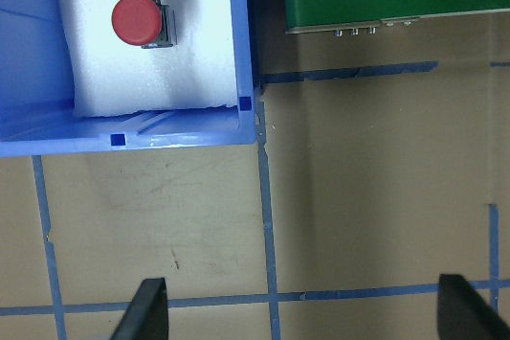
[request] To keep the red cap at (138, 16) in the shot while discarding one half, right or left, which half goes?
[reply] right
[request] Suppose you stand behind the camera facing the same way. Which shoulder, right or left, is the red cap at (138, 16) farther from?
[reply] right
